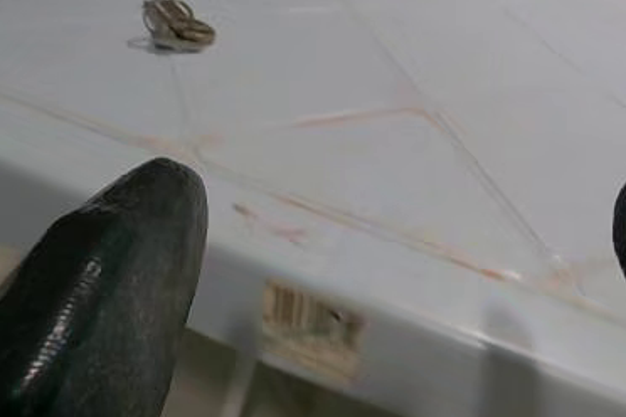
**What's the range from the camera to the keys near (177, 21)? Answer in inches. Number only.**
12.5

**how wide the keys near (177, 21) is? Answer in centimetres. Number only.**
2.9

